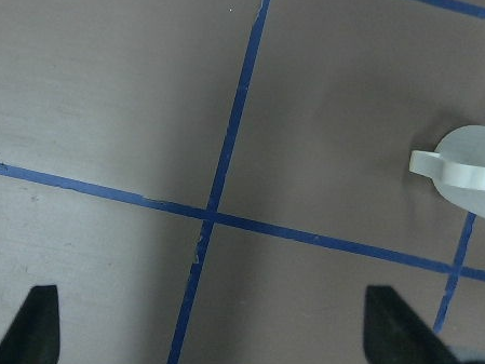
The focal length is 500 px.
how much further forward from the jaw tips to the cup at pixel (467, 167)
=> About 0.224 metres.
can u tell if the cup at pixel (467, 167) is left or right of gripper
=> Right.
